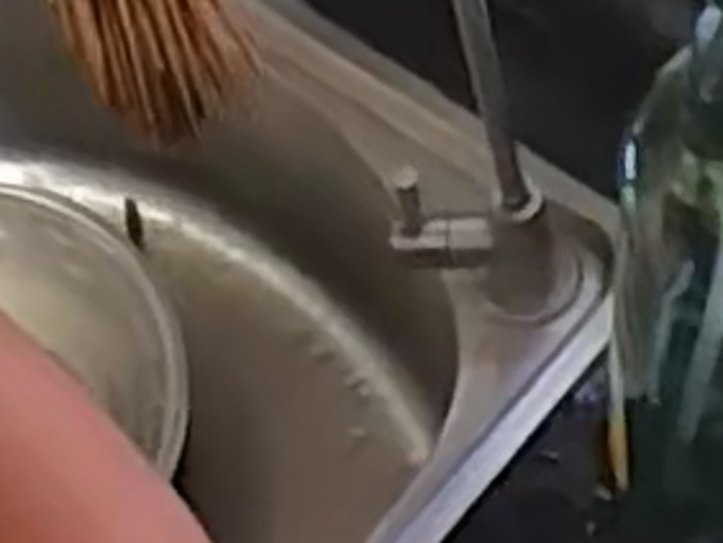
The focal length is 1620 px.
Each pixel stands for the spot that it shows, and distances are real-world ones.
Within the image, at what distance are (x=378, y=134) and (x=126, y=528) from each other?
14.51 inches

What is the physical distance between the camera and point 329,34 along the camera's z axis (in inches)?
28.18

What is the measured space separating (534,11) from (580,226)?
11.4cm

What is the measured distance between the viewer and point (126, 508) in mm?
371

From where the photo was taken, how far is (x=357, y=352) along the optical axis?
0.849 meters

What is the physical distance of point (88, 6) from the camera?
0.518 meters

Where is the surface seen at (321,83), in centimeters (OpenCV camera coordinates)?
(-1.8, -8.3, 71.6)

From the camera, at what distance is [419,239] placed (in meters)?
0.626

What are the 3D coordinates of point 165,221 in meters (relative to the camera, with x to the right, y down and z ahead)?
(-0.106, -0.028, 0.898)

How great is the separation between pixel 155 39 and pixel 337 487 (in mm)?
367

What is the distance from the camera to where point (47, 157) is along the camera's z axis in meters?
0.910

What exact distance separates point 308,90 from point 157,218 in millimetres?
207

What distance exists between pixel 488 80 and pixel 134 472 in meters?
0.228

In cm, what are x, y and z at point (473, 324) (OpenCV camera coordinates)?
(4.5, 2.1, 65.2)

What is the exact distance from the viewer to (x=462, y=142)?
2.291 ft

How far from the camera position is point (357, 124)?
71.8 centimetres

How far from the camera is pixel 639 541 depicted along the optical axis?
58.2cm
